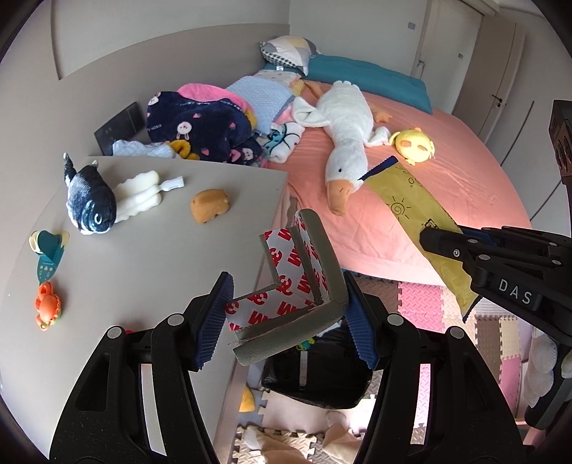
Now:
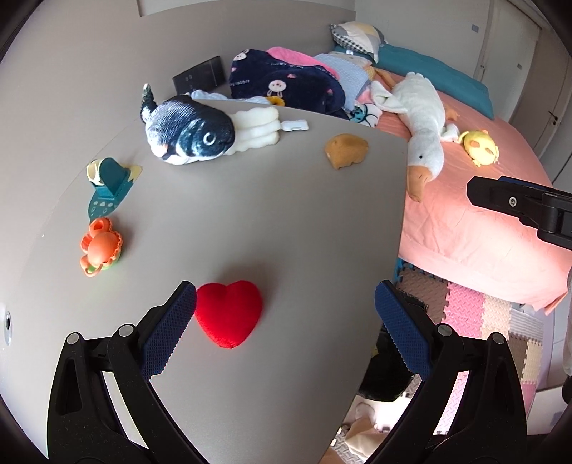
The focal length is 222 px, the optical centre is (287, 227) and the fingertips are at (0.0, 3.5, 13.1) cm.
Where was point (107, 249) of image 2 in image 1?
[51, 309]
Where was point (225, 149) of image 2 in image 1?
[110, 224]
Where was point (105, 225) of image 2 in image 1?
[48, 289]
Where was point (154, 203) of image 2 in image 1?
[78, 268]
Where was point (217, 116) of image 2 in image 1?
[102, 197]
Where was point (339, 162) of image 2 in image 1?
[201, 218]
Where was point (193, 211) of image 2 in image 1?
[101, 274]
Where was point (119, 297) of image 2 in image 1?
[66, 345]
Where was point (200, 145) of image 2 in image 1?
[94, 224]
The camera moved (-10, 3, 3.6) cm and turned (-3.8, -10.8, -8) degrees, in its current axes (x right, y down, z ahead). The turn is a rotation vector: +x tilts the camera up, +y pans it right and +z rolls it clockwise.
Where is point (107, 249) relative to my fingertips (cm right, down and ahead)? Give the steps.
In image 1: (51, 309)
Lens distortion: too large to triangulate
Estimated depth ≈ 15.1 cm
Right of the camera ≈ -16.3 cm
Down from the camera ≈ 2.0 cm
From the fingertips = (right, down, depth) - fingertips = (-16.3, 2.0, 15.1) - (0.0, 3.5, 13.1) = (-16.3, -1.5, 2.0) cm
If I closed now, would that point be between the fingertips? no
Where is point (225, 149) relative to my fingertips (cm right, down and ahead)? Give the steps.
In image 1: (110, 224)
Lens distortion: too large to triangulate
Estimated depth ≈ 18.7 cm
Right of the camera ≈ -5.6 cm
Down from the camera ≈ -7.1 cm
From the fingertips = (right, down, depth) - fingertips = (-5.6, -7.1, 18.7) - (0.0, 3.5, 13.1) = (-5.6, -10.6, 5.6) cm
If I closed now, would that point be between the fingertips? no
